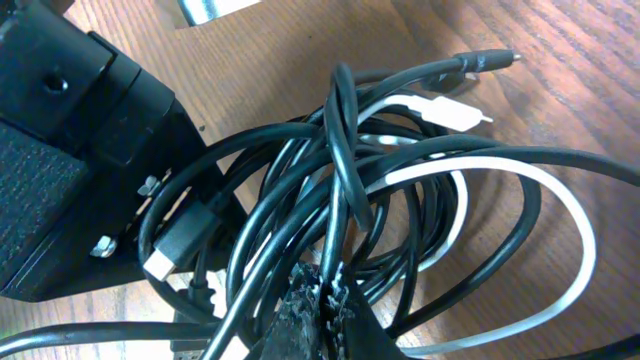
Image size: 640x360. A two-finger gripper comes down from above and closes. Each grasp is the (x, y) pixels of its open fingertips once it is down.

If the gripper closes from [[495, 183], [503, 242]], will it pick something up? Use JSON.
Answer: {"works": false, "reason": "misses"}

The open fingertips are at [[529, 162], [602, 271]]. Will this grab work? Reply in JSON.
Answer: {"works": true}

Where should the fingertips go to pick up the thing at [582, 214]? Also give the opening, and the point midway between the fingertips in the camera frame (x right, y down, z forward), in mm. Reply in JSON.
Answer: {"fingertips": [[545, 248], [592, 187]], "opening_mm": 34, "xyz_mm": [107, 17, 136]}

